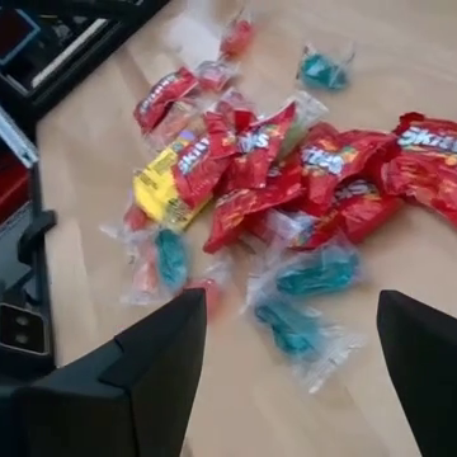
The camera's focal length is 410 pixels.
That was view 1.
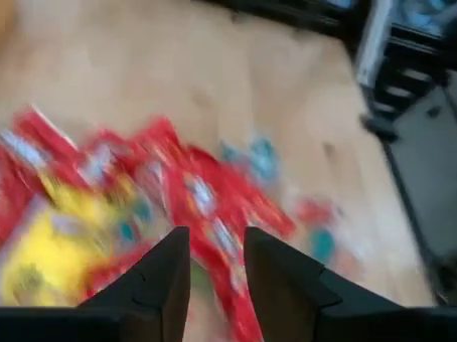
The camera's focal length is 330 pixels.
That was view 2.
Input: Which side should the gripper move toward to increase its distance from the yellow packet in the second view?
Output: right
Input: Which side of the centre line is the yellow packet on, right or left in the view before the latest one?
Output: left
